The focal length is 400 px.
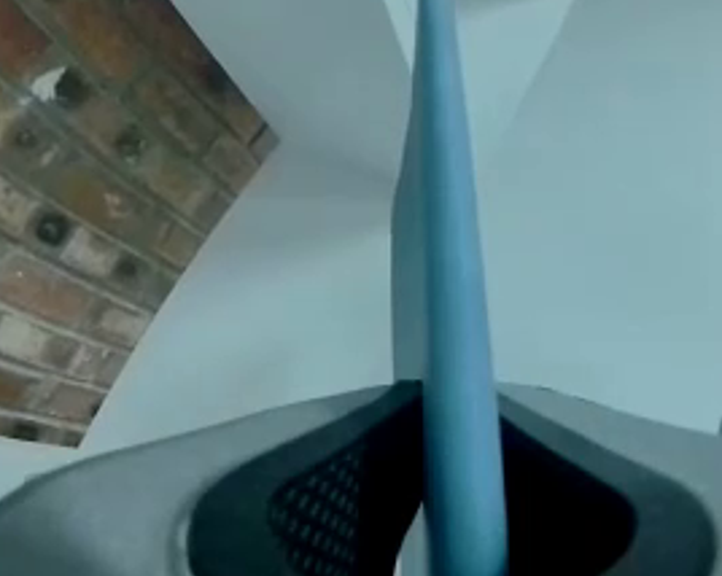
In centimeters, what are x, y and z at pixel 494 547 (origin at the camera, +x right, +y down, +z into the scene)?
(2.5, 5.6, 8.0)

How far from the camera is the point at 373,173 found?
394 millimetres

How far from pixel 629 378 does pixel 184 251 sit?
2.004 feet

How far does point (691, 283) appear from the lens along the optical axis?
490 millimetres

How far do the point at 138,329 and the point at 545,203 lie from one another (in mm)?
625

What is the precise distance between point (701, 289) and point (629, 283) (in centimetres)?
11.4

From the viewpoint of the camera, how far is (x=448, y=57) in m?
0.106

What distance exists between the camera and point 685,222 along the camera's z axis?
0.514 metres

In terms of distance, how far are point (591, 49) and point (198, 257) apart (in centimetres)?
84.6

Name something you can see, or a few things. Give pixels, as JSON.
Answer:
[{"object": "book", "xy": [451, 283]}]

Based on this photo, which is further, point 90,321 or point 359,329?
point 90,321

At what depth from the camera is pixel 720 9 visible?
1.866 ft

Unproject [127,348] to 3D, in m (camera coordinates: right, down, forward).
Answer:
(-0.292, 0.084, 0.511)

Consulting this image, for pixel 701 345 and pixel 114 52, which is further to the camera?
pixel 701 345

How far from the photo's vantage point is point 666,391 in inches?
18.60

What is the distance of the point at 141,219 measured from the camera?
448mm

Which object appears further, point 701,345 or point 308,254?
point 701,345

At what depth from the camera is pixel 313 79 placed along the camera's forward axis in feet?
0.944
